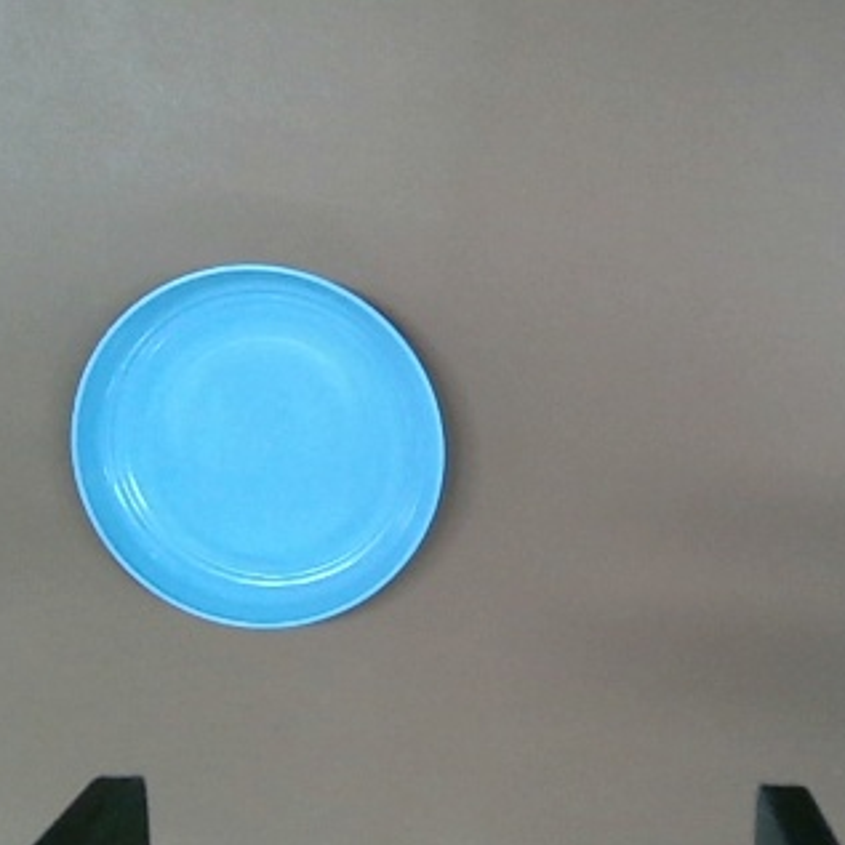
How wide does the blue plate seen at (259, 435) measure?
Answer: About 0.199 metres across.
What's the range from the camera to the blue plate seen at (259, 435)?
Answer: It's 0.565 metres away.
